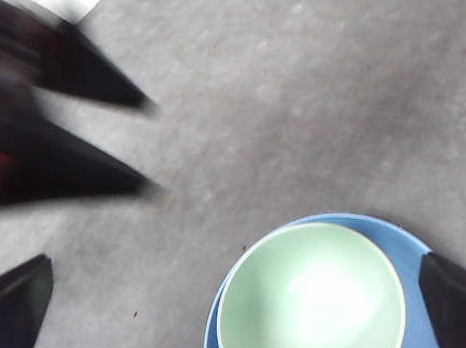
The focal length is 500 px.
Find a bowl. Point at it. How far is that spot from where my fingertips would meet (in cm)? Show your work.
Where the fingertips would meet: pixel (239, 269), depth ≈ 12.3 cm
Bowl: pixel (311, 316), depth ≈ 39.8 cm
Forward = object depth − fingertip depth = 39.8 − 12.3 = 27.5 cm
Right of the fingertips ≈ 5.9 cm
Down from the fingertips ≈ 10.3 cm
Total distance = √(forward² + right² + down²) = √(27.5² + 5.9² + 10.3²) = 30.0 cm
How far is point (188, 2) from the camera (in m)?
0.779
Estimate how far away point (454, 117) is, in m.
0.459
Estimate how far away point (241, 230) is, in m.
0.481
